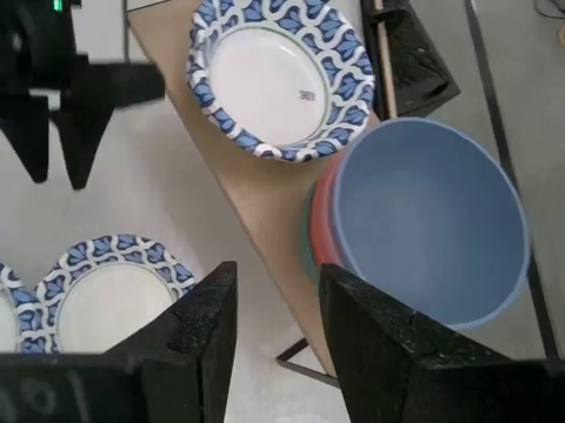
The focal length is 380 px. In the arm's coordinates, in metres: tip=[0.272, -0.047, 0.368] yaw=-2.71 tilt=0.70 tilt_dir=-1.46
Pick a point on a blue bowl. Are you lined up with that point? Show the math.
Blue bowl: pixel (430, 223)
Spot straight below the gripper: (173, 317)
Gap right in the image ~ 0.183 m
Gap up in the image ~ 0.069 m
Image right, in the arm's axes = (cos(yaw), sin(yaw)) = (cos(-2.71), sin(-2.71)) = (-0.908, -0.418)
Image up, in the arm's axes = (-sin(yaw), cos(yaw)) = (0.418, -0.908)
Move = gap right * image right + gap up * image up = 0.183 * (-0.908, -0.418) + 0.069 * (0.418, -0.908) = (-0.137, -0.139) m
Target = tip + move = (0.272, -0.047) + (-0.137, -0.139) = (0.135, -0.186) m
Length of the move = sqrt((-0.137)**2 + (-0.139)**2) = 0.195 m
Lined up (within 0.02 m)? 0.195 >= 0.02, so no
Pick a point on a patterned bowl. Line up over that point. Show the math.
Patterned bowl: pixel (278, 68)
Spot straight below the gripper: (173, 317)
Gap right in the image ~ 0.076 m
Gap up in the image ~ 0.239 m
Image right, in the arm's axes = (cos(yaw), sin(yaw)) = (cos(-2.71), sin(-2.71)) = (-0.908, -0.418)
Image up, in the arm's axes = (-sin(yaw), cos(yaw)) = (0.418, -0.908)
Move = gap right * image right + gap up * image up = 0.076 * (-0.908, -0.418) + 0.239 * (0.418, -0.908) = (0.031, -0.249) m
Target = tip + move = (0.272, -0.047) + (0.031, -0.249) = (0.303, -0.296) m
Length of the move = sqrt(0.031**2 + (-0.249)**2) = 0.251 m
Lined up already (within 0.02 m)? 0.251 >= 0.02, so no
